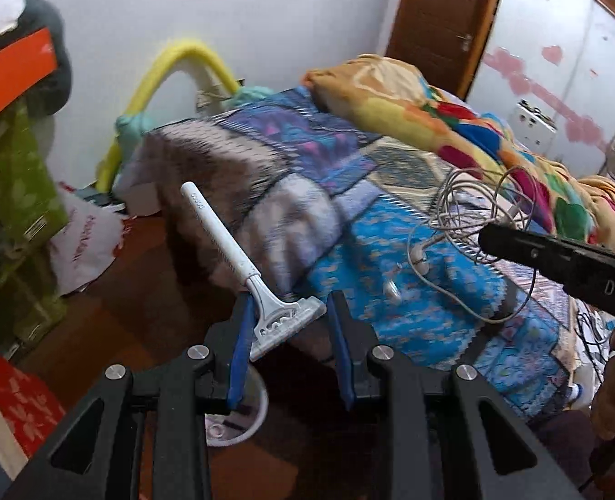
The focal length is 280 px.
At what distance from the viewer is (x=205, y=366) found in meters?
0.074

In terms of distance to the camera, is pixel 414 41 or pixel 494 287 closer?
pixel 494 287

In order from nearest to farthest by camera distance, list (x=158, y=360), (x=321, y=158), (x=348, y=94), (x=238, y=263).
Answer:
(x=238, y=263) → (x=321, y=158) → (x=158, y=360) → (x=348, y=94)

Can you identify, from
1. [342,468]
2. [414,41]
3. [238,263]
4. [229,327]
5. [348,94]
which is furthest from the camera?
[414,41]

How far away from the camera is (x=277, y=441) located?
55.1cm

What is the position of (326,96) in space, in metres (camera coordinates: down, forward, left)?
(-0.431, 0.708, -0.060)

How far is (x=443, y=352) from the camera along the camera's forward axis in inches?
13.74

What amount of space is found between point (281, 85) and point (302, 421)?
1.742m

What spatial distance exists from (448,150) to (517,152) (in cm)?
25.4

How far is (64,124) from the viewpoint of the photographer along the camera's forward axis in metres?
0.588

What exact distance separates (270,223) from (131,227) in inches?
29.46

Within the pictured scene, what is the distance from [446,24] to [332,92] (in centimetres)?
245.5

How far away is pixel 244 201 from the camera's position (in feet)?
1.199

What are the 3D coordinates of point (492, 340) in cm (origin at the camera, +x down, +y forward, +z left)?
(14.0, 33.9, -27.9)

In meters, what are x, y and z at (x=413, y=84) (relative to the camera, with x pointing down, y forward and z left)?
(-0.519, 0.736, -0.347)

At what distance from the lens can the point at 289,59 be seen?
1.434m

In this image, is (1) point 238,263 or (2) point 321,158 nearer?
(1) point 238,263

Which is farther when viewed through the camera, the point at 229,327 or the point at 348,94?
the point at 348,94

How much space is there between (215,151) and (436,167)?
459mm

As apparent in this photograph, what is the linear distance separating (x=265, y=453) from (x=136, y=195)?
65.0 centimetres

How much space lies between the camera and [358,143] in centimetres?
51.2

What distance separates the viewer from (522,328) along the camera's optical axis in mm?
319

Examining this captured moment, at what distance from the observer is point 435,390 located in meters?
0.067
